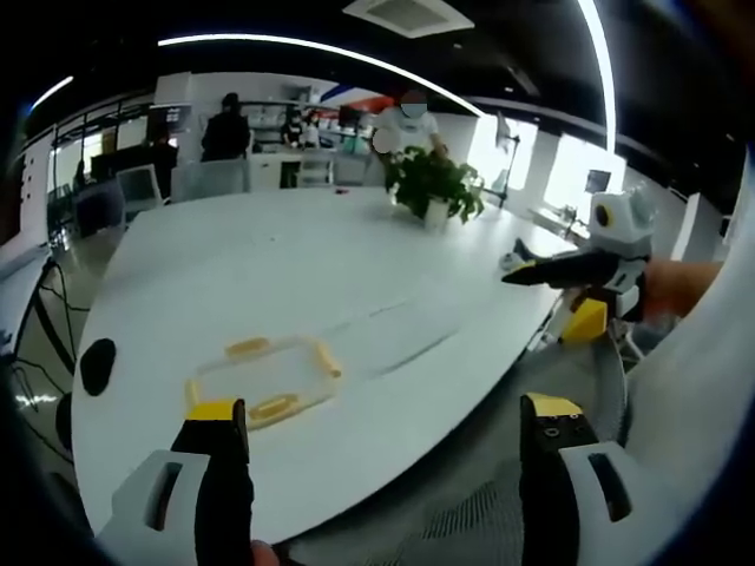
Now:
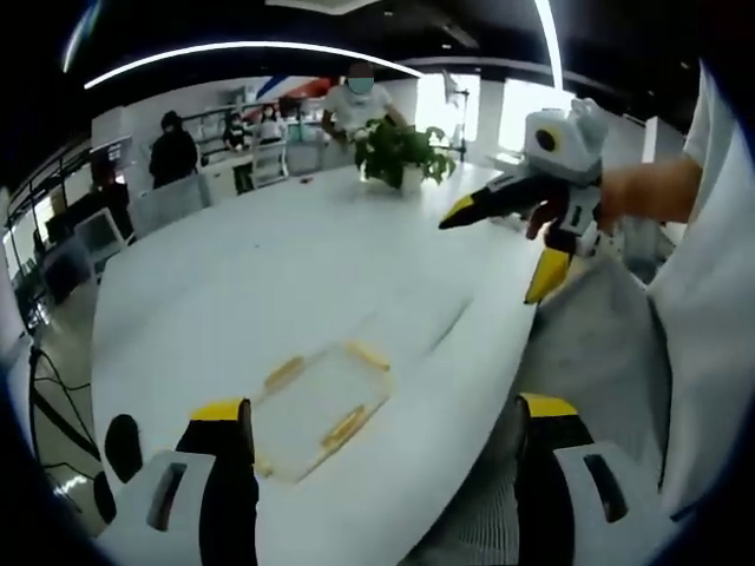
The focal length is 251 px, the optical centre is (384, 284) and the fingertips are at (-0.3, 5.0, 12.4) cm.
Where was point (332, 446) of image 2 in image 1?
[258, 420]
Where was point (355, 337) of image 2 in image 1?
[322, 338]
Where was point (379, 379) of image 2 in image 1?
[324, 381]
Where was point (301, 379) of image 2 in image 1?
[262, 359]
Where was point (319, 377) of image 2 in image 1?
[276, 361]
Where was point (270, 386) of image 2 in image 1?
[231, 356]
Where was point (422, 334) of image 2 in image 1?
[389, 353]
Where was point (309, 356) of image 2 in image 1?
[275, 341]
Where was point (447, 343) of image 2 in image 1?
[407, 368]
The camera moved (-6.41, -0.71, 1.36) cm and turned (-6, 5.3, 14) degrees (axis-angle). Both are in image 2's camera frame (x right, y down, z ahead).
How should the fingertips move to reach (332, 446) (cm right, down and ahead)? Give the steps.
Same point in image 1: (258, 420)
Lens distortion: too large to triangulate
Depth by eye: about 20.7 cm
Right of the camera: about -5.1 cm
Down from the camera: about 16.1 cm
From the fingertips = (right, down, depth) - fingertips = (-5.1, 16.1, 20.7) - (-0.3, 5.0, 12.4) = (-4.8, 11.1, 8.3) cm
If I closed now, would that point be between the fingertips? no
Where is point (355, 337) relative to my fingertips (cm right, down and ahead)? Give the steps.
Same point in image 1: (322, 338)
Lens distortion: small
Without the rotation = (322, 338) rotated by (6, -5.3, -14) degrees = (310, 328)
Shift in x = 310 - 355 = -45 px
Pixels from centre = 310 - 384 = -74 px
Depth = (focal length * move right - pixels from centre * move ahead) / shift = (251 * (-6.41) - (-74) * 1.36) / (-45) = (-1608.91 - (-100.64)) / (-45) = -1508.27 / (-45) = 33.5 cm
Right of the camera: about -3.9 cm
Down from the camera: about 7.3 cm
From the fingertips = (right, down, depth) - fingertips = (-3.9, 7.3, 33.5) - (-0.3, 5.0, 12.4) = (-3.6, 2.3, 21.1) cm
If I closed now, would that point be between the fingertips? no
